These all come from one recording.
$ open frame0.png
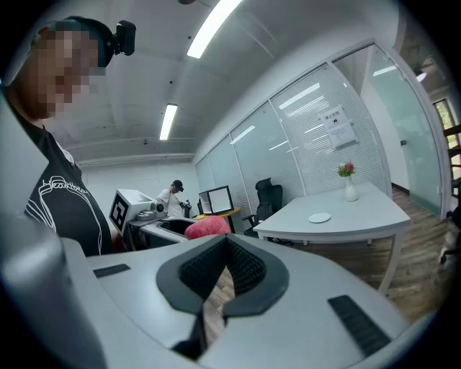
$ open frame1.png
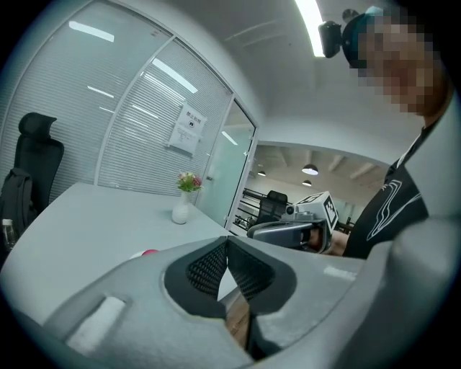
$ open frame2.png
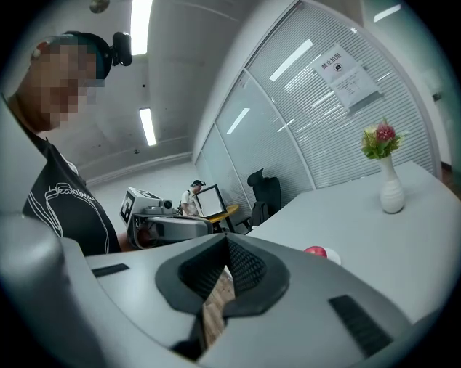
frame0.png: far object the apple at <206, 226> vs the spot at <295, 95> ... The spot at <295, 95>.
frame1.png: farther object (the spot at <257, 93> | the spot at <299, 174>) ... The spot at <299, 174>.
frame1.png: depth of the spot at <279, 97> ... 2.1 m.
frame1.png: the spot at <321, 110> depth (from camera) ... 1.6 m.
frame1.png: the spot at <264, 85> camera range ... 2.0 m.
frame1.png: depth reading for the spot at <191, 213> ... 0.8 m.
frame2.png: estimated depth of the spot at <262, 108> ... 1.1 m.
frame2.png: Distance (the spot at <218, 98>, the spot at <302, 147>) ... 1.6 m.
